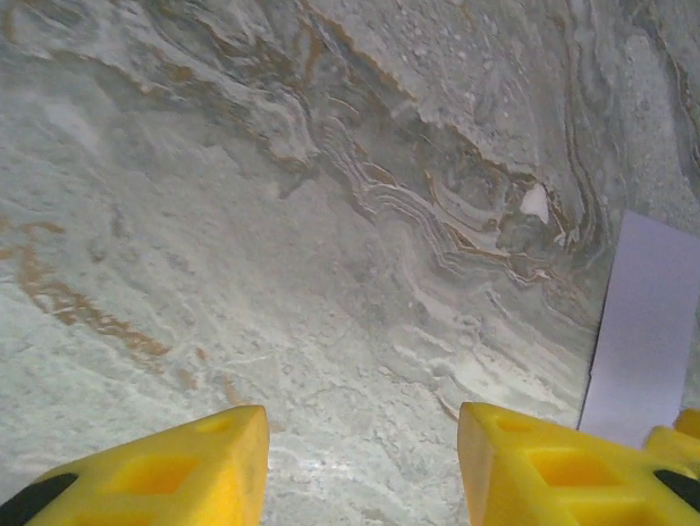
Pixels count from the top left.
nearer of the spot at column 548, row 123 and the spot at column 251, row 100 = the spot at column 251, row 100
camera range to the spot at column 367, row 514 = 0.20 meters
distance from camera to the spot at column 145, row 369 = 0.15 meters
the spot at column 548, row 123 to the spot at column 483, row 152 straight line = 0.05 meters
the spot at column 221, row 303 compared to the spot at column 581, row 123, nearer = the spot at column 221, row 303
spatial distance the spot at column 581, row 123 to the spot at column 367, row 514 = 0.22 meters
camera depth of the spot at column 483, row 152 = 0.21 meters
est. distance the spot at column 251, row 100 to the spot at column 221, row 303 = 0.07 meters
